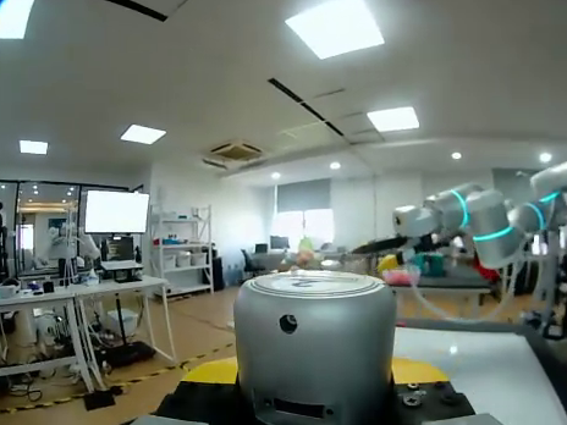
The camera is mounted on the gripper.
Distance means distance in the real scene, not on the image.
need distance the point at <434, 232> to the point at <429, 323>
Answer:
34.8 centimeters
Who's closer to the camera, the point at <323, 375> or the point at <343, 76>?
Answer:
the point at <323, 375>
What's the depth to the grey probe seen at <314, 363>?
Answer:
6.0 centimeters
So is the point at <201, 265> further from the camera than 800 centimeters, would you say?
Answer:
no
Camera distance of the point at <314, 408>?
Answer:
5.8 centimeters
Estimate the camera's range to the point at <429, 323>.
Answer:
66.6 centimeters
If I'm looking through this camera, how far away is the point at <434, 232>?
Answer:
53.1 centimeters
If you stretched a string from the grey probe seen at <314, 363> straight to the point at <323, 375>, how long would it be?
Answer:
0.5 centimeters
